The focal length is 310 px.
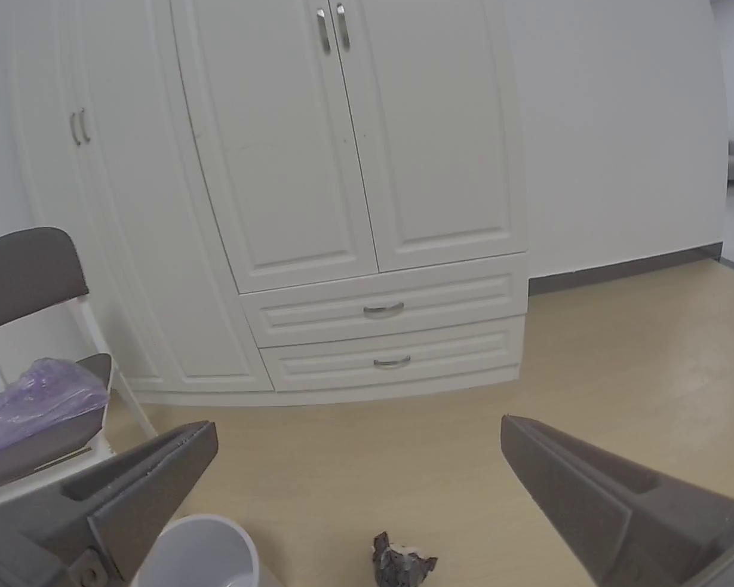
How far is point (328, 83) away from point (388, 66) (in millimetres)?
142

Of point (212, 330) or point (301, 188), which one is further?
point (212, 330)

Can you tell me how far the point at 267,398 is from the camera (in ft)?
3.347

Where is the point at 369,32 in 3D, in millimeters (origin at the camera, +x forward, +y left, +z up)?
(552, -12, 577)

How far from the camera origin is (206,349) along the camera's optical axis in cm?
93.6

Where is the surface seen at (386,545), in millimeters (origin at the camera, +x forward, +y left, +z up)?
(449, -36, -431)

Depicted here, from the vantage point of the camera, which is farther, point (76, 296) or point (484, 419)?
point (484, 419)

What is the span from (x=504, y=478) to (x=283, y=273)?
2.513 ft

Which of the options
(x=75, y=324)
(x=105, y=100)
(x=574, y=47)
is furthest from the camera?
(x=75, y=324)

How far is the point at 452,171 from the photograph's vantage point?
0.684m

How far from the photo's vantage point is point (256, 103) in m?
0.625

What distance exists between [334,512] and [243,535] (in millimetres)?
309

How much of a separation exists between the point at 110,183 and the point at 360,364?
3.065 ft

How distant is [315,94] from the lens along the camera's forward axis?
616 millimetres

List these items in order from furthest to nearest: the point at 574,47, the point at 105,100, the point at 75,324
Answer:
1. the point at 75,324
2. the point at 574,47
3. the point at 105,100

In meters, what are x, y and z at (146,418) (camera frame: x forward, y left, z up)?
(0.783, 0.666, -0.392)

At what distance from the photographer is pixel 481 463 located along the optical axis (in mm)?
718

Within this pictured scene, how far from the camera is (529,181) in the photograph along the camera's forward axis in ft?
3.892

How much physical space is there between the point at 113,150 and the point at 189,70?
0.333 m

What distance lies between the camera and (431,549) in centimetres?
54.8

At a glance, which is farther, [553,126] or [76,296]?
[553,126]

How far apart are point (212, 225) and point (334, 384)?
60.0cm

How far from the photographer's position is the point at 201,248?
2.580 feet
